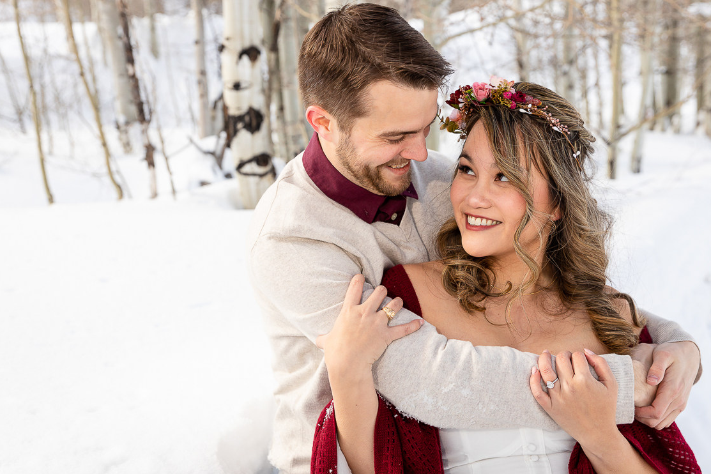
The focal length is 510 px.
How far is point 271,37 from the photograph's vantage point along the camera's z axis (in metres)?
5.29

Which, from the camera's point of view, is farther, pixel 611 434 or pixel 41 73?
pixel 41 73

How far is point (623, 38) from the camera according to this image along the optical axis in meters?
5.15

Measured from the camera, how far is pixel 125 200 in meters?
4.40

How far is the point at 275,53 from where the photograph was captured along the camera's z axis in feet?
17.1

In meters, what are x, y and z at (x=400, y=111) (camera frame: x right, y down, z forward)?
(0.14, -0.40, 1.59)

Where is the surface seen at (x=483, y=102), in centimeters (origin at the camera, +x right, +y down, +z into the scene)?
(43, -46, 170)

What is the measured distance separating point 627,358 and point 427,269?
657mm

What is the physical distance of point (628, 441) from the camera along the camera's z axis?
1.47 meters

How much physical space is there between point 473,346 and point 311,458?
0.60 metres

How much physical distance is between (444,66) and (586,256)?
2.70 ft

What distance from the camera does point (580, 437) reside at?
4.52 ft

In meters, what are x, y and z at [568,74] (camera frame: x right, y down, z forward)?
(3.10, -2.37, 7.26)

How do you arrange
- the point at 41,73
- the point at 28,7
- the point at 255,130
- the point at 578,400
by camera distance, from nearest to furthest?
the point at 578,400 < the point at 255,130 < the point at 41,73 < the point at 28,7

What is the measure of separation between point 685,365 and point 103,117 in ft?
48.3

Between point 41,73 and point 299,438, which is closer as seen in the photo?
point 299,438

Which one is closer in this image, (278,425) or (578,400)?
(578,400)

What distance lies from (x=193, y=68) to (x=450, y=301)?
51.7 feet

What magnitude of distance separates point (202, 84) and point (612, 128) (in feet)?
22.2

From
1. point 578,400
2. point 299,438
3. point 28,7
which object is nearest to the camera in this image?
point 578,400

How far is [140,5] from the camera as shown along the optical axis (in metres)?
16.7

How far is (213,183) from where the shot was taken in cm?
601

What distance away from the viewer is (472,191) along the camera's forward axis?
1658 mm
